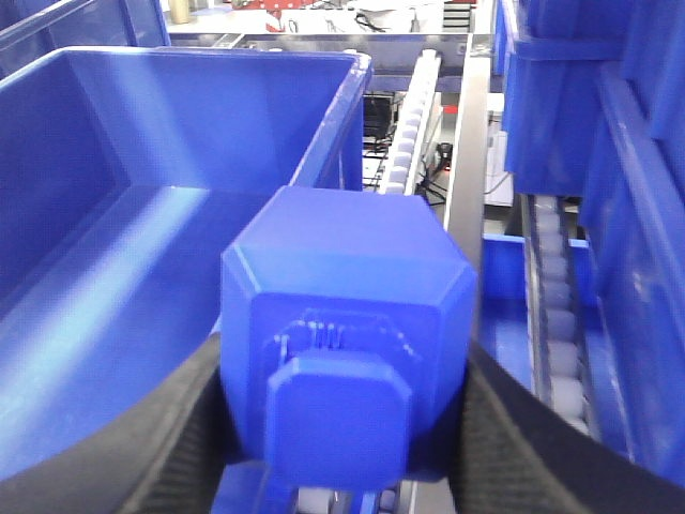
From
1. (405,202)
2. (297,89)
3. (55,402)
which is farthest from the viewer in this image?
(297,89)

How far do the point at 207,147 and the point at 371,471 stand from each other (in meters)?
0.571

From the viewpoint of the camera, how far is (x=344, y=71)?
526mm

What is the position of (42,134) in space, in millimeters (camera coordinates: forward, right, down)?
(562, -316, -112)

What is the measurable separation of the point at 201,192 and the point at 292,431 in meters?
0.595

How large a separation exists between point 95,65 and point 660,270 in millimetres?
571

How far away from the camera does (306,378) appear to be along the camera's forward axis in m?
0.086

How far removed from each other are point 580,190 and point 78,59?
566mm

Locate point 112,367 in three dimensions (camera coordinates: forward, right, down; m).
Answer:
(0.452, -0.195, 0.108)

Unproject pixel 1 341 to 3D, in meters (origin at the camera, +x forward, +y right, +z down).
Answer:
(0.484, -0.309, 0.091)

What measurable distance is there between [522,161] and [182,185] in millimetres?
406

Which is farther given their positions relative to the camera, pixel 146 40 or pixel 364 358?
pixel 146 40

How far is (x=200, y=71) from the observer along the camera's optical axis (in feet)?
1.837

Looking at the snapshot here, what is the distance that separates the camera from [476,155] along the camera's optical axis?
2.152 ft

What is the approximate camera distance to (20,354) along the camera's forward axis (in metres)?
0.470

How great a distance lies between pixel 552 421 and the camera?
3.23 inches

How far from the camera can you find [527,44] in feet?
1.615

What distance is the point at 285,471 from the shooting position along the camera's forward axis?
0.310 feet

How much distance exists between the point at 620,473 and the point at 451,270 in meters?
0.038

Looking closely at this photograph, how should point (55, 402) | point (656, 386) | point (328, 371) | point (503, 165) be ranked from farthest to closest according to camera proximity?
point (503, 165) → point (55, 402) → point (656, 386) → point (328, 371)

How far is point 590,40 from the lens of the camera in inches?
18.98

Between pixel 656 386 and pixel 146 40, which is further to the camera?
pixel 146 40

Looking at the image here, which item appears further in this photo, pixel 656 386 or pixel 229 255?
pixel 656 386
